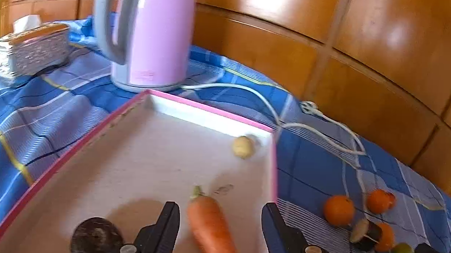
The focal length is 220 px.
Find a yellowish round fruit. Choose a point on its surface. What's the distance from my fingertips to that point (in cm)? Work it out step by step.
Where the fingertips would meet: pixel (219, 206), depth ~ 13.1 cm
Yellowish round fruit: pixel (242, 147), depth ~ 27.3 cm
Forward = object depth - fingertip depth = 27.3 - 13.1 = 14.2 cm
Right of the fingertips ~ 2.9 cm
Down from the fingertips ~ -3.6 cm
Straight-line distance = sqrt(forward**2 + right**2 + down**2) = sqrt(14.2**2 + 2.9**2 + (-3.6)**2) = 14.9 cm
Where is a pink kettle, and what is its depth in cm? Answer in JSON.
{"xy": [147, 45], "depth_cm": 30.6}
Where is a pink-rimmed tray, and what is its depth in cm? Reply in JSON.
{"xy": [145, 156], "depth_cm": 23.4}
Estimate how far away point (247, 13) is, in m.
0.437
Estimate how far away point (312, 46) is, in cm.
43.4
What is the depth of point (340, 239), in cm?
21.7
